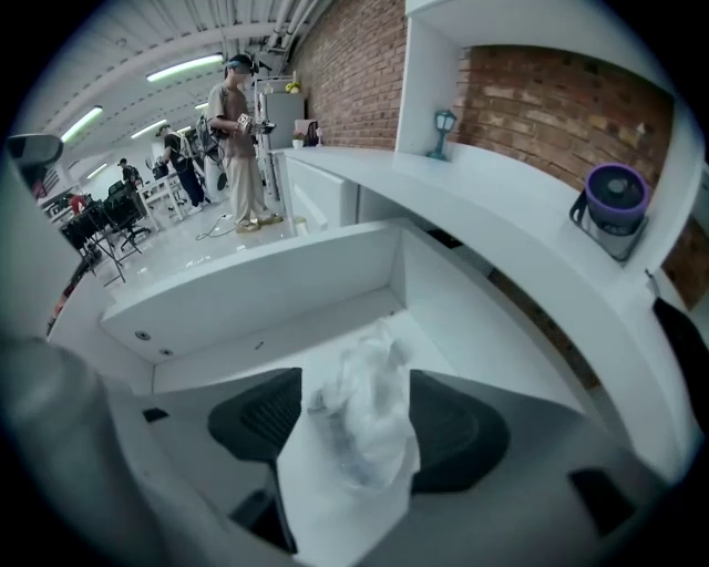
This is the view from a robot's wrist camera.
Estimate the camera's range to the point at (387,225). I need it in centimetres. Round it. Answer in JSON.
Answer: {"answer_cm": 14}
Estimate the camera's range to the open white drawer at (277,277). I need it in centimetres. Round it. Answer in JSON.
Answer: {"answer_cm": 12}
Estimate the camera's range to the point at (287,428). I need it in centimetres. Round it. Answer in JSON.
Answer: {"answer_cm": 7}
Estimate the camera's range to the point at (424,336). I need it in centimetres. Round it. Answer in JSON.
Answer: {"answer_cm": 15}
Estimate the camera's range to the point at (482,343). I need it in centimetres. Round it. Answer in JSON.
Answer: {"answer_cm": 10}
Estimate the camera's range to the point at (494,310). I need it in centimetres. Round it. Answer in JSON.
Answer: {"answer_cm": 8}
